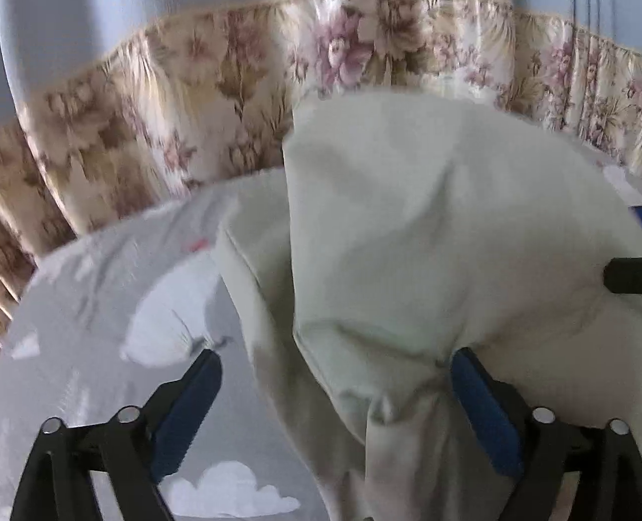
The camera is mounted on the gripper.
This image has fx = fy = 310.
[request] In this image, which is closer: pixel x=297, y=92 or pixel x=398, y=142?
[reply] pixel x=398, y=142
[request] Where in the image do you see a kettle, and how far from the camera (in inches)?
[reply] I don't see the kettle anywhere in the frame.
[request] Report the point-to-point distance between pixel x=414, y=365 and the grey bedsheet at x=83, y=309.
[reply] That's roughly 13.1 inches.
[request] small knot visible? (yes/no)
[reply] No.
